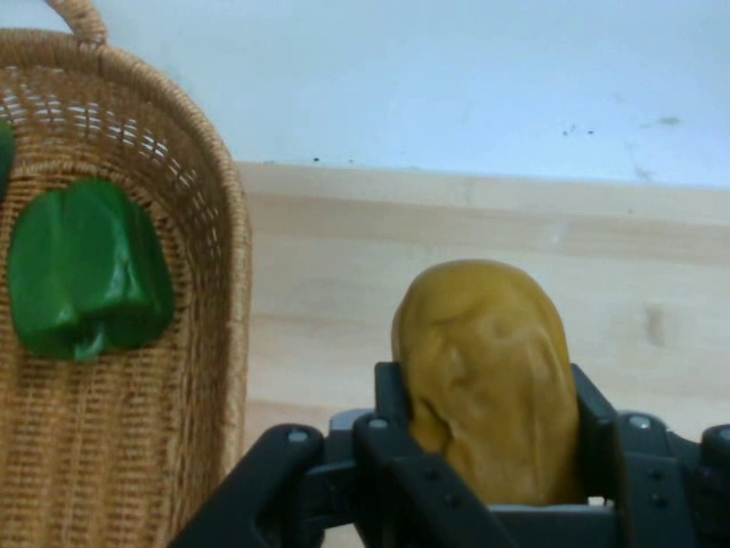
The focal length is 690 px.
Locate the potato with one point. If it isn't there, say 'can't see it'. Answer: (484, 378)
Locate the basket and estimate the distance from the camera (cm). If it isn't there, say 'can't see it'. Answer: (217, 285), 35.3 cm
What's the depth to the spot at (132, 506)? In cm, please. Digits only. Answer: 34.9
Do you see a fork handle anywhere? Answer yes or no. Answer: no
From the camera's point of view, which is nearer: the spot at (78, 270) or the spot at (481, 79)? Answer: spot at (78, 270)
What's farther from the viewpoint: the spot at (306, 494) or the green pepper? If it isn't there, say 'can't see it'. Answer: green pepper
